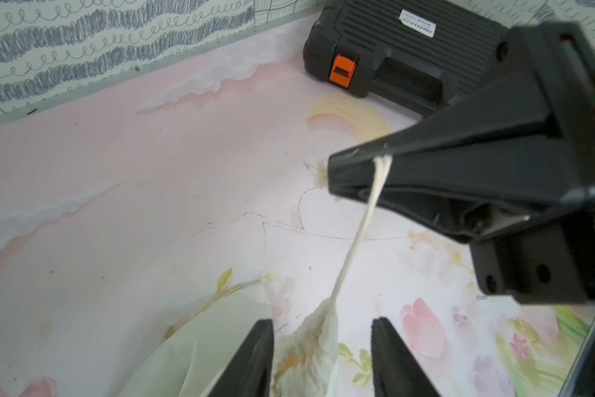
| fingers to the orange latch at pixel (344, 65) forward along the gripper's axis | 0.417 meters. |
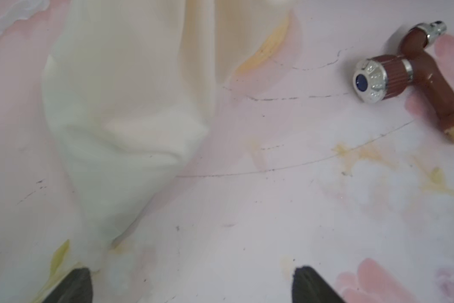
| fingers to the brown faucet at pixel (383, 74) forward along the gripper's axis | 0.173 meters. |
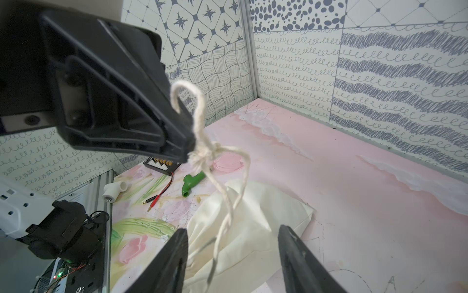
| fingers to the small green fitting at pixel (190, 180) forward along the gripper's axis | 0.322 meters. |
